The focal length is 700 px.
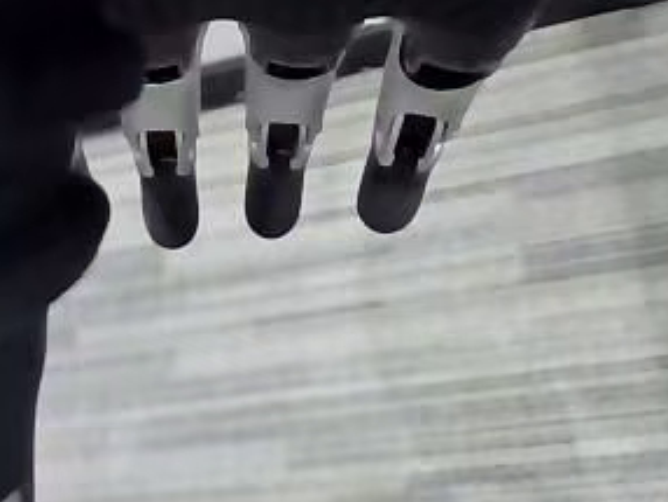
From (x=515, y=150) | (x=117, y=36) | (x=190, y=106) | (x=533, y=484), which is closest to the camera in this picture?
(x=117, y=36)

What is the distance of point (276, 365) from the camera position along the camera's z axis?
1.986ft

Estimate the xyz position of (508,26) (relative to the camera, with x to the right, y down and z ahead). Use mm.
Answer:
(23, -29, 99)

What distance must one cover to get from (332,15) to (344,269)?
0.540 metres

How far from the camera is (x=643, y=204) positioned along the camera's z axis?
1.998 feet

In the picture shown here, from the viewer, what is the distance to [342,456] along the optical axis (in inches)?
22.60

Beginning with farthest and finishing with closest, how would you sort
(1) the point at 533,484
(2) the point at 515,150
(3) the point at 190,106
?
(2) the point at 515,150 → (1) the point at 533,484 → (3) the point at 190,106

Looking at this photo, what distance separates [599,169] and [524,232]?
0.080 m

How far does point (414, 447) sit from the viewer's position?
56.8 centimetres

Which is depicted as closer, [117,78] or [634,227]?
[117,78]

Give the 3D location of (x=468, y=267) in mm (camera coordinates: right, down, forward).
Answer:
(112, 16, 611)

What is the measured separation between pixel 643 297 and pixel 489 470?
7.21 inches

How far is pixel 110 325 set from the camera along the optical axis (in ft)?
2.099

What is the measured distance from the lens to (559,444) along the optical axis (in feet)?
1.822

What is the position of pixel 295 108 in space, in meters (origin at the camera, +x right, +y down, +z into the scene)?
(-0.009, -0.032, 0.164)

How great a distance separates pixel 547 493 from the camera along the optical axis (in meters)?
0.545

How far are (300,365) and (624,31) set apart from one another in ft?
1.320

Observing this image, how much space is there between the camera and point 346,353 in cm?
60.1

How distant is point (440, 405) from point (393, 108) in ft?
1.497

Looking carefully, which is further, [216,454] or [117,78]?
[216,454]

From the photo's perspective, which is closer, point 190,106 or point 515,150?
point 190,106

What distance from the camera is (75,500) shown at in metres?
0.592

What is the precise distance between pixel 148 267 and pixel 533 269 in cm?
34.4
